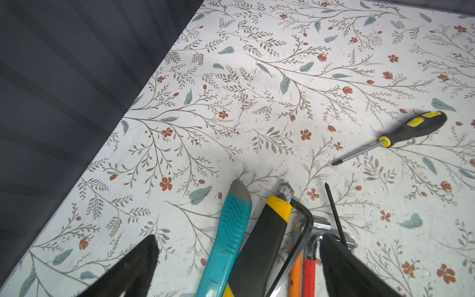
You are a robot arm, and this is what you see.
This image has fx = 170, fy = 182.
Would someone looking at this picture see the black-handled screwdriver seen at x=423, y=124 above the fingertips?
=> yes
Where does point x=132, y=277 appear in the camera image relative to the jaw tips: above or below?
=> below
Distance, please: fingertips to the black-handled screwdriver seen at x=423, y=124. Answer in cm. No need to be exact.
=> 28
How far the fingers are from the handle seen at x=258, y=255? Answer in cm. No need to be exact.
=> 10
